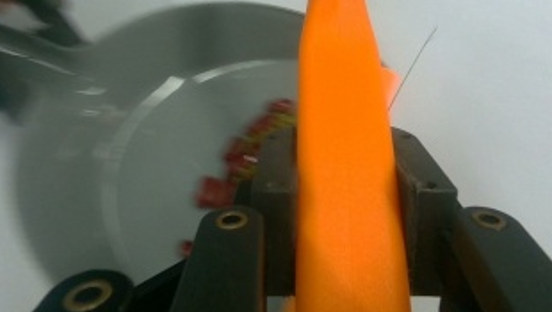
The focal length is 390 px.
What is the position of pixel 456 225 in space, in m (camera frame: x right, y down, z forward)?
(0.034, 0.013, 0.070)

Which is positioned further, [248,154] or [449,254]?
[248,154]

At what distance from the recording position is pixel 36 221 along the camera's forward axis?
0.192 metres

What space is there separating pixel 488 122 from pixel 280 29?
0.426ft

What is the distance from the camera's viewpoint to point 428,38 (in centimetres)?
23.8

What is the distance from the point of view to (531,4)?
0.819ft

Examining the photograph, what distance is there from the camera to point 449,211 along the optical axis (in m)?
0.074

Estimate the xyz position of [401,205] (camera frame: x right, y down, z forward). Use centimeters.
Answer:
(2.7, 1.1, 8.1)

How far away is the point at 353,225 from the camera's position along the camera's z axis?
80 mm

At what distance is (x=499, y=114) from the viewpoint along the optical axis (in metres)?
0.204

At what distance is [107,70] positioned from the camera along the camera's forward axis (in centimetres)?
21.7

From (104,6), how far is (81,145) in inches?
4.59

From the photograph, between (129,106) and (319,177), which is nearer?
(319,177)

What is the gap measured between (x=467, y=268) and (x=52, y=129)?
0.715 ft

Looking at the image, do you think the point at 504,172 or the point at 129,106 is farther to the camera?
the point at 129,106

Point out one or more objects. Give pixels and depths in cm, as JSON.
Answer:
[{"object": "spatula", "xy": [344, 191], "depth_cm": 8.4}, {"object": "pan", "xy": [146, 191], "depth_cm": 19.6}]

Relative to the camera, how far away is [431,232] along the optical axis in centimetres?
7.6

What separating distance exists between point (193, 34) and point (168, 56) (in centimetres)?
2.0
